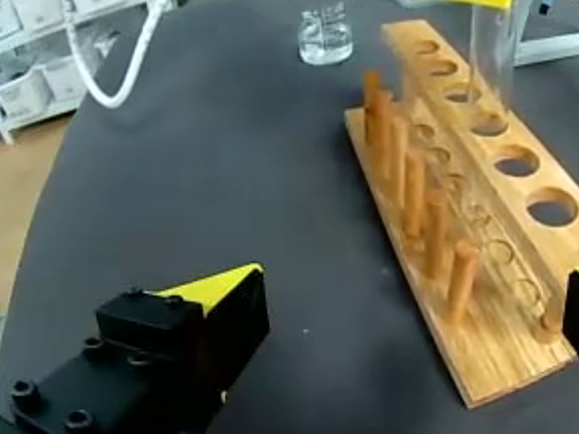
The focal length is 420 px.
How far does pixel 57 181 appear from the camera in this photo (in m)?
0.376

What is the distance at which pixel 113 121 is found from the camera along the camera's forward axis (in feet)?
1.409

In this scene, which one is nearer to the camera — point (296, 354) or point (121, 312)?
point (121, 312)

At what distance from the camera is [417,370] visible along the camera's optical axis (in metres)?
0.200

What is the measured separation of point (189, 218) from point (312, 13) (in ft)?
0.759

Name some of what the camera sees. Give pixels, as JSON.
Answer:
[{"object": "beaker", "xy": [324, 29]}]

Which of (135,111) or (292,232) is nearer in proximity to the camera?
(292,232)

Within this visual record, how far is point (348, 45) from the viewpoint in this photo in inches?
16.45

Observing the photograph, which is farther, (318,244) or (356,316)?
(318,244)

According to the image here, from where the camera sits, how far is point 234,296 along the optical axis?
10.2 centimetres

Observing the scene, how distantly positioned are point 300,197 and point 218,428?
0.167 metres

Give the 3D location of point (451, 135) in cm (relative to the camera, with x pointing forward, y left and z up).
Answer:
(18.9, -7.7, 3.8)

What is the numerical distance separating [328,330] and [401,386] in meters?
0.050

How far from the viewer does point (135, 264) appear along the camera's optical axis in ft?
0.950

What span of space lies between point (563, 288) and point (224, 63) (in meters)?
0.439

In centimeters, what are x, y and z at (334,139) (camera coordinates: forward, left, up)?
(33.7, -3.6, 6.2)

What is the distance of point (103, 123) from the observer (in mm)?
430

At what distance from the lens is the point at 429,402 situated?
0.187m
